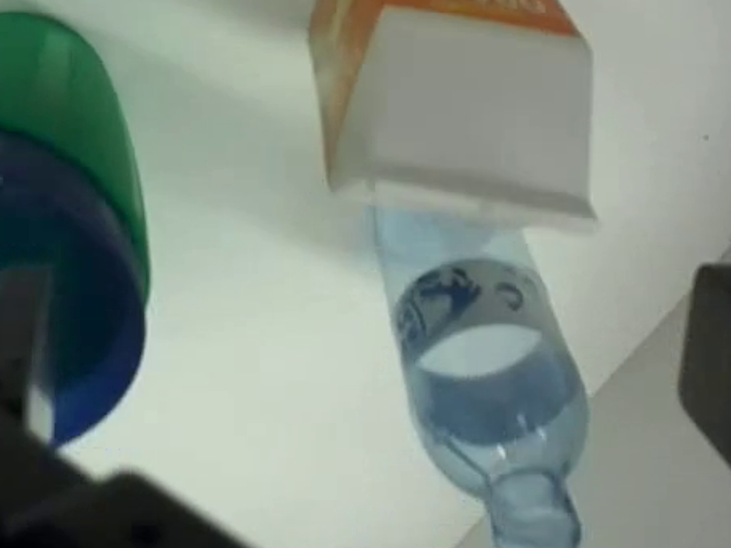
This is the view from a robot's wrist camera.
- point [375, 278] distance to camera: 33.5 cm
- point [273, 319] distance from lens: 34.1 cm
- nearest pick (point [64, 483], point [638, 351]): point [64, 483]
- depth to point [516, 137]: 21.0 cm
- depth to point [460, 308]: 26.4 cm
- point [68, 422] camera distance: 23.9 cm
